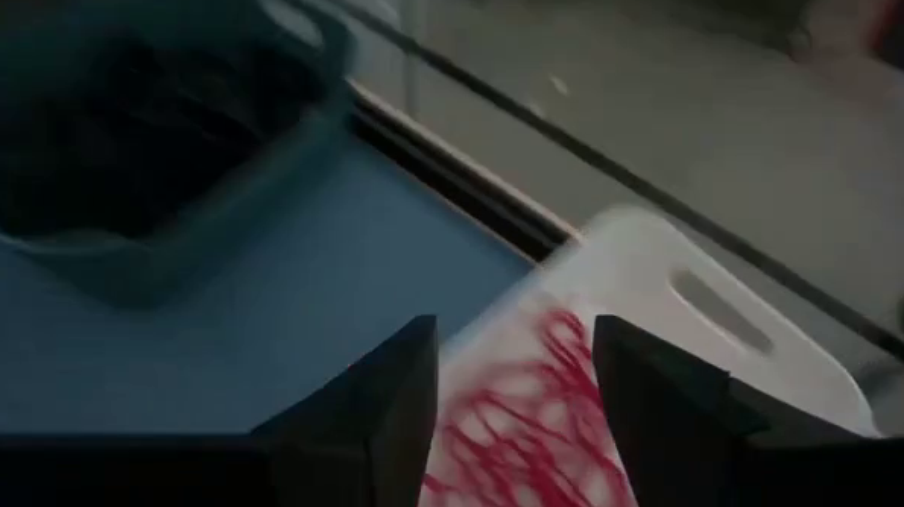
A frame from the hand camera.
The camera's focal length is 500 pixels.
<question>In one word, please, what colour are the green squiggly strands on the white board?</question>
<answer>Pink-red</answer>
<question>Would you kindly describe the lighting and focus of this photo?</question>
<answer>Dim and rather blurry</answer>
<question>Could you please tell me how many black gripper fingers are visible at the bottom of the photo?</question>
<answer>There are two black gripper fingers visible.</answer>
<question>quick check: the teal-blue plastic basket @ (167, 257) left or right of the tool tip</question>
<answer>left</answer>
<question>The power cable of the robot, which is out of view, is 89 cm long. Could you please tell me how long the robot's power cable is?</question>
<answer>The robot's power cable is 89 cm long.</answer>
